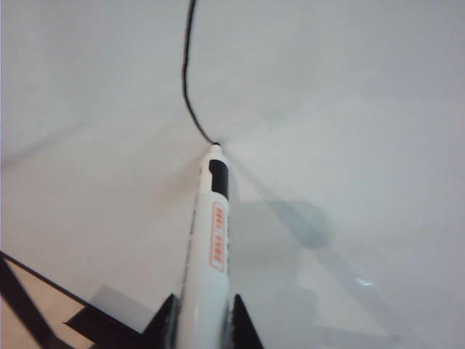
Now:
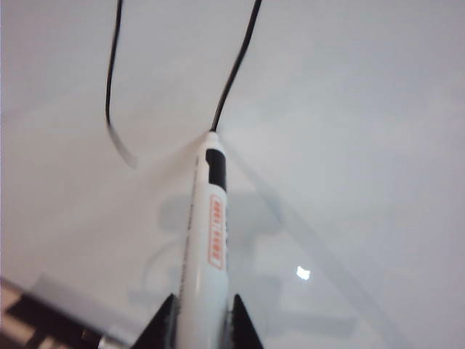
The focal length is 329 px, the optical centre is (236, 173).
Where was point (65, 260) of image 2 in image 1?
[129, 268]
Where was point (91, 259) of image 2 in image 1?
[157, 267]
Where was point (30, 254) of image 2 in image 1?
[92, 262]
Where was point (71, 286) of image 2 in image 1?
[134, 297]
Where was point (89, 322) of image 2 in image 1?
hidden
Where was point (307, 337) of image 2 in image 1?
out of view
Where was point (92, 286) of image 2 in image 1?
[157, 297]
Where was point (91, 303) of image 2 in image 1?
hidden
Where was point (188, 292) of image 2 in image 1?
on the gripper
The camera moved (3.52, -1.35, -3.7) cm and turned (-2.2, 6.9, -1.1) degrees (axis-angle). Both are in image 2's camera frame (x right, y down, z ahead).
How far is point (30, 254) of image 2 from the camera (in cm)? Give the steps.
Same point in image 1: (92, 262)
Lens distortion: small
With the camera's turn undone = (92, 262) rotated by (2.2, -6.9, 1.1) degrees = (42, 250)
Parallax in x = 42 − 30 = 12 px
Pixels from centre = 42 − 236 = -194 px
Depth = (focal length × move right − pixels from centre × move ahead) ÷ parallax = (329 × 3.52 − (-194) × (-3.7)) ÷ 12 = (1158.08 − 717.8) ÷ 12 = 440.28 ÷ 12 = 36.7 cm
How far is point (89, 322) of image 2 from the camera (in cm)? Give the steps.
Same point in image 1: hidden, so can't triangulate
Estimated depth ≈ 43.4 cm
